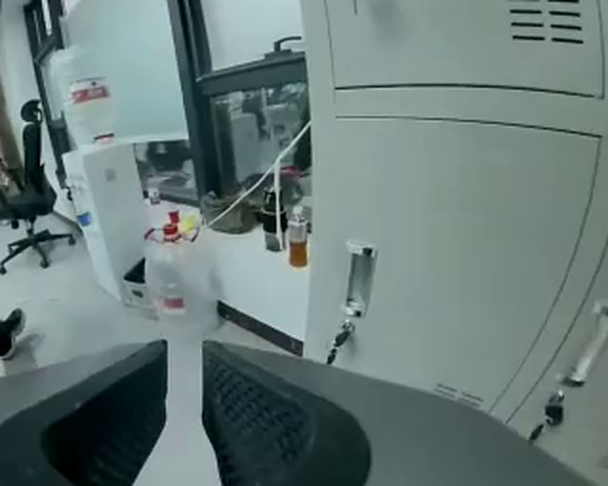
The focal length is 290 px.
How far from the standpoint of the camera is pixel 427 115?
0.920 ft

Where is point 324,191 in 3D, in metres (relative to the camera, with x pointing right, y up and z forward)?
(0.027, 0.062, 0.368)

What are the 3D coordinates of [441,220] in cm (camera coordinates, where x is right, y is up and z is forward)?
(14.6, 2.1, 32.0)

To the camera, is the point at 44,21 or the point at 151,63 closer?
the point at 151,63

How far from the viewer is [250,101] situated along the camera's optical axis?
1.235 meters

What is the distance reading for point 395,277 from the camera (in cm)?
37.4

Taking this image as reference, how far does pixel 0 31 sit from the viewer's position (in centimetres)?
151.1

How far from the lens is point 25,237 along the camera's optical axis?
180.5 centimetres

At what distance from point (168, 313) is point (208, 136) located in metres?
0.912

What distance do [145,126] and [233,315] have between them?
1.347m

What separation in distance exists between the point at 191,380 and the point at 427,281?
39.55 inches

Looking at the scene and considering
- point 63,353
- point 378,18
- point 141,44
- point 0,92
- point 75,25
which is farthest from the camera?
point 0,92

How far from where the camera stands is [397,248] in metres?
0.358

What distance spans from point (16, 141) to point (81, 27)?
7.217 ft

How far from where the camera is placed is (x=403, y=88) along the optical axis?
0.278 m

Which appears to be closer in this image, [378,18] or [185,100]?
[378,18]

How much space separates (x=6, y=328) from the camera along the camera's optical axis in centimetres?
85.6

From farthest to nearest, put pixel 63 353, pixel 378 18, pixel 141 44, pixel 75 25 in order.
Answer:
pixel 75 25 → pixel 141 44 → pixel 63 353 → pixel 378 18

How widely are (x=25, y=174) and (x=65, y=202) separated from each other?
982 mm

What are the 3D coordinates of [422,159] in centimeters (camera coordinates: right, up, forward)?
(12.3, 8.1, 30.2)

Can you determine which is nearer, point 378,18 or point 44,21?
point 378,18

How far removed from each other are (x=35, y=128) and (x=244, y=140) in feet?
5.354

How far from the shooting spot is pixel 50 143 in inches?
89.26
